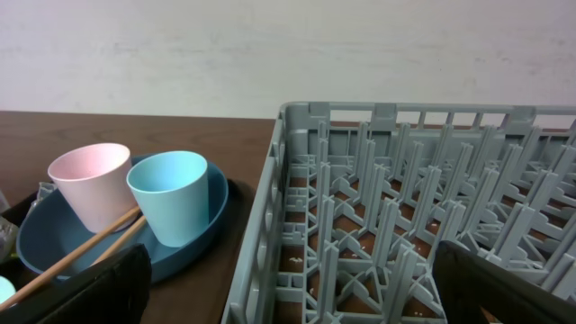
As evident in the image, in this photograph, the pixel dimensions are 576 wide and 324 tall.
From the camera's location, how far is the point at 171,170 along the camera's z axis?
12.43 inches

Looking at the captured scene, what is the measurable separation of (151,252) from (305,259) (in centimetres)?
16.0

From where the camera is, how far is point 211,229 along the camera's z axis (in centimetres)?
28.7

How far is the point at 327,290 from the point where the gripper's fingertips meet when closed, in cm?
13.5

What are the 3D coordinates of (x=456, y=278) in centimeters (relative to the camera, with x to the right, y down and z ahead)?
(4.8, 3.3, 8.0)

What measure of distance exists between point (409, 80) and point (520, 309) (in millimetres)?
558

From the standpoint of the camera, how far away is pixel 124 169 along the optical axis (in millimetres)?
300

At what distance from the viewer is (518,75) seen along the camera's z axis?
530 millimetres

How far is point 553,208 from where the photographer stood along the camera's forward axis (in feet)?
1.08

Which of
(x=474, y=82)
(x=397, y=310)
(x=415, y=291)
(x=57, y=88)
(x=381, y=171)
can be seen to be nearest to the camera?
(x=397, y=310)

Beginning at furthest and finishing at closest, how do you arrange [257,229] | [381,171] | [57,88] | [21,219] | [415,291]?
1. [57,88]
2. [21,219]
3. [381,171]
4. [415,291]
5. [257,229]

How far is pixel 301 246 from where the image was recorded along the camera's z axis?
1.027 ft

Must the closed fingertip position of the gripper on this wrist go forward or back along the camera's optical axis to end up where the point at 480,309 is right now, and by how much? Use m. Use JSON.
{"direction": "back", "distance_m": 0.023}

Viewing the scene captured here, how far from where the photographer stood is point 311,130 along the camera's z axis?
33.9cm

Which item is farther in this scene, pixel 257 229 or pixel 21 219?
pixel 21 219

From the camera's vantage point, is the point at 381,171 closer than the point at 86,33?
Yes

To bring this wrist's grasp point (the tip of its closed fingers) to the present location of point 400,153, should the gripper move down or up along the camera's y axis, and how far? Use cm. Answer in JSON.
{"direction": "up", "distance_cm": 4.3}

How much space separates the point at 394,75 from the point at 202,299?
1.623 ft

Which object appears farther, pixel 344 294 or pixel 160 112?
pixel 160 112

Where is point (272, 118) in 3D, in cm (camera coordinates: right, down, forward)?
(-2.8, -9.0, 62.2)

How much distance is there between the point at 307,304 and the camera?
25.2 centimetres

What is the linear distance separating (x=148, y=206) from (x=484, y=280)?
0.866ft

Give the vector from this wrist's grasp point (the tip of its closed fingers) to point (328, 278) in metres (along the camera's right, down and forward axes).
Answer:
(0.031, 0.049, 0.112)

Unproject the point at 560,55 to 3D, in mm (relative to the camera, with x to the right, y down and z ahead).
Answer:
(482, -185, 508)

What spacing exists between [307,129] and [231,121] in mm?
310

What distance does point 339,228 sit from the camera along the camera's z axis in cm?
33.6

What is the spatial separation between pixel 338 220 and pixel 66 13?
635 millimetres
